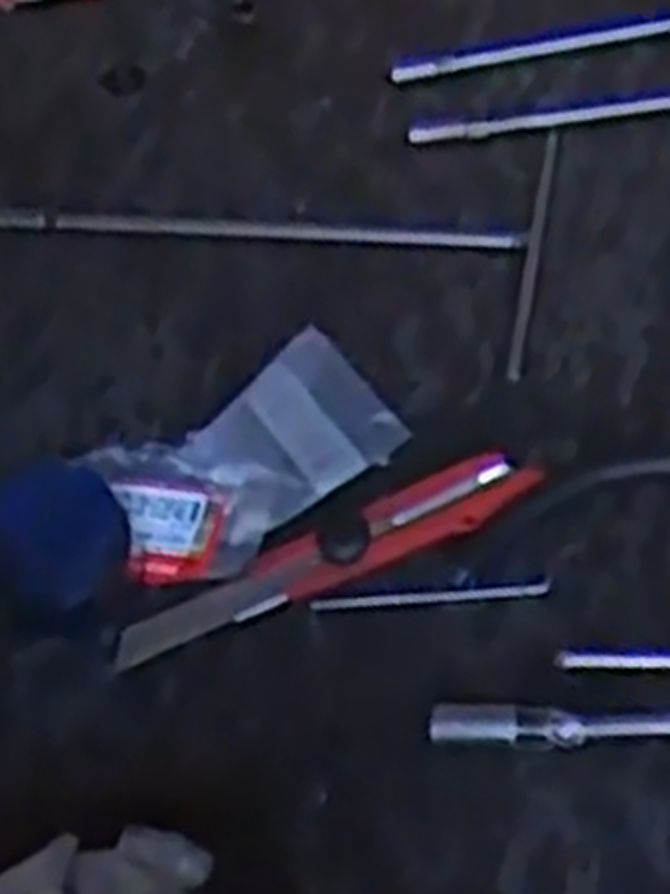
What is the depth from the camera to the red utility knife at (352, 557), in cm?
68.5
